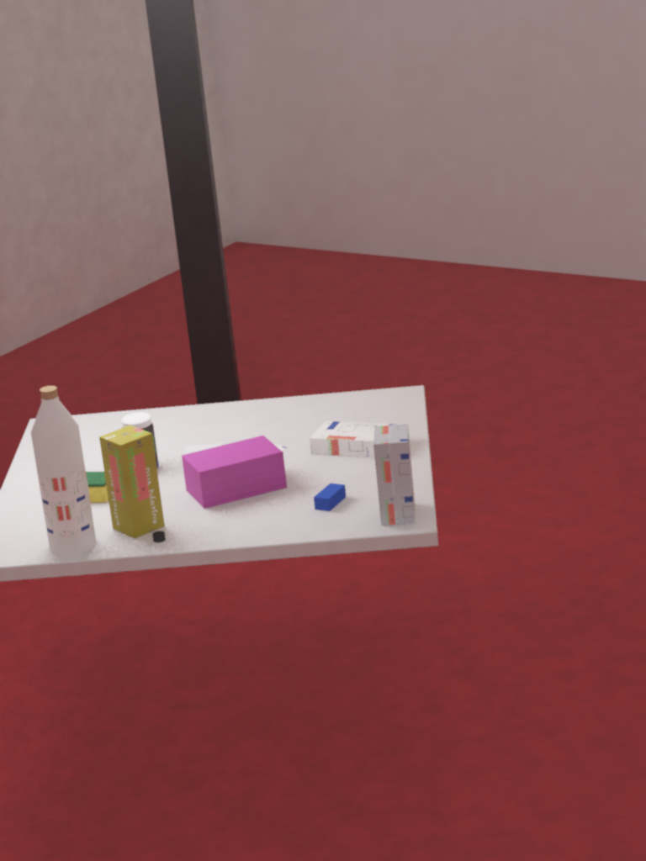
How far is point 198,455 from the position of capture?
3.863m

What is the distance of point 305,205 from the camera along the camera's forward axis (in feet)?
24.602

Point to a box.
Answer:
[132,481]

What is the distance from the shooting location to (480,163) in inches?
275.72

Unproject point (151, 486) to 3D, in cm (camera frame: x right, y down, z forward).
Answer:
(-31.8, 10.4, 371.1)

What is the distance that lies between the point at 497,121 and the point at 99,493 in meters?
3.412

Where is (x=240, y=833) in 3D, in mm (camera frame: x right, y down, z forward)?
(-159, 782, 3876)

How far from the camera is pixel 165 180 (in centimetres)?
733.9

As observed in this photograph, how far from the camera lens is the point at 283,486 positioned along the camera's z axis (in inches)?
152.07

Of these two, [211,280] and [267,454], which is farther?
[211,280]

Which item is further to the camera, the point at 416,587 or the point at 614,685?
the point at 416,587

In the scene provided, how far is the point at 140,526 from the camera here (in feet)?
12.184

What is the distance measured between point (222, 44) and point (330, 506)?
4.043 m

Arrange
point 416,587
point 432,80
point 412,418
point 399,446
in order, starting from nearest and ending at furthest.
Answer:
point 399,446 < point 412,418 < point 416,587 < point 432,80

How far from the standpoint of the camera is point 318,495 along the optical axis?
3.751 m

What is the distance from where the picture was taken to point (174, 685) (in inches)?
175.53

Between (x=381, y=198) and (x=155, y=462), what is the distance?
374.0 centimetres

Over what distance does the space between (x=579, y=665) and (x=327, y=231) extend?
11.185ft
